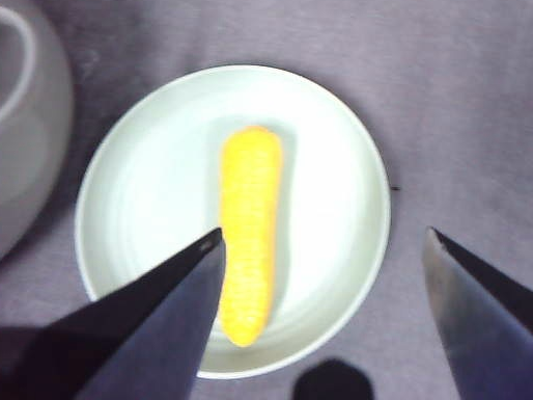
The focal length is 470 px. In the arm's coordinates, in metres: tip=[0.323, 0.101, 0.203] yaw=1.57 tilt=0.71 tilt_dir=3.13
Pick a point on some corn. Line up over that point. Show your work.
Corn: at (251, 160)
Going straight down, the gripper lands at: (320, 281)
Error right in the picture ~ -0.045 m
Error up in the picture ~ 0.071 m
Picture right, in the arm's axes = (cos(yaw), sin(yaw)) = (cos(1.57), sin(1.57)) = (0.001, 1.000)
Picture up, in the arm's axes = (-sin(yaw), cos(yaw)) = (-1.000, 0.001)
Move = error right * picture right + error up * picture up = -0.045 * (0.001, 1.000) + 0.071 * (-1.000, 0.001) = (-0.071, -0.045) m
Target = tip + move = (0.323, 0.101) + (-0.071, -0.045) = (0.252, 0.056) m
Distance to move = sqrt((-0.071)**2 + (-0.045)**2) = 0.084 m
Already lined up (within 0.02 m)? 0.084 >= 0.02, so no
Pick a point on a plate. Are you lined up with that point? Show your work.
Plate: at (147, 202)
Going straight down, the gripper lands at: (320, 281)
Error right in the picture ~ -0.121 m
Error up in the picture ~ 0.053 m
Picture right, in the arm's axes = (cos(yaw), sin(yaw)) = (cos(1.57), sin(1.57)) = (0.001, 1.000)
Picture up, in the arm's axes = (-sin(yaw), cos(yaw)) = (-1.000, 0.001)
Move = error right * picture right + error up * picture up = -0.121 * (0.001, 1.000) + 0.053 * (-1.000, 0.001) = (-0.053, -0.121) m
Target = tip + move = (0.323, 0.101) + (-0.053, -0.121) = (0.270, -0.020) m
Distance to move = sqrt((-0.053)**2 + (-0.121)**2) = 0.132 m
Lined up (within 0.02 m)? 0.132 >= 0.02, so no
